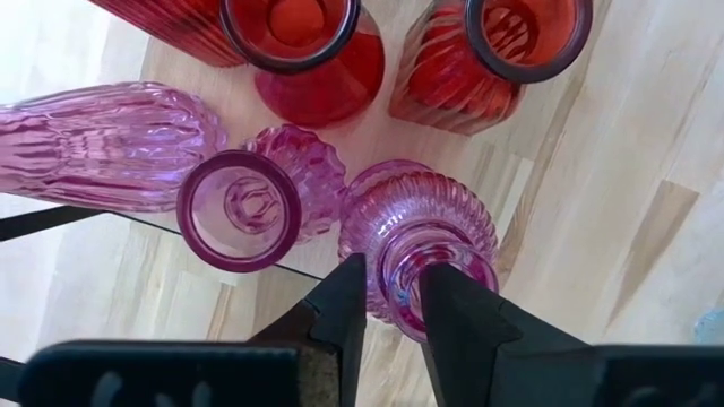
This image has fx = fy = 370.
Q1. Give the lateral move that would center the gripper on the ribbed pink vase located at (104, 145). In centimetres, please. Round it.
A1. left by 11

Q2. Would the gripper still be short of the ribbed pink vase located at (104, 145) after advancing 6 cm in the direction it points?
A2. No.

